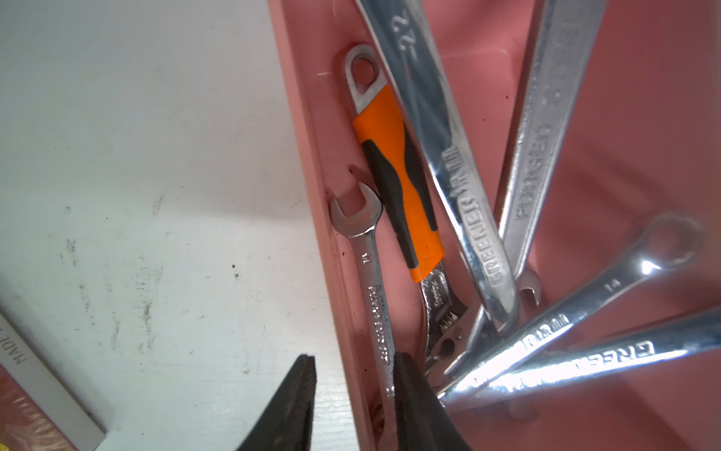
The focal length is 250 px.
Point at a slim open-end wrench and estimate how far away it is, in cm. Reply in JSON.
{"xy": [564, 21], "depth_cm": 8.7}
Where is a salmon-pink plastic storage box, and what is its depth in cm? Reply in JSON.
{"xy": [639, 163], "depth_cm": 11.7}
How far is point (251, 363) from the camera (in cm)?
15.2
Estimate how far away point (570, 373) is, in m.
0.120
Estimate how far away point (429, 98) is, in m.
0.081
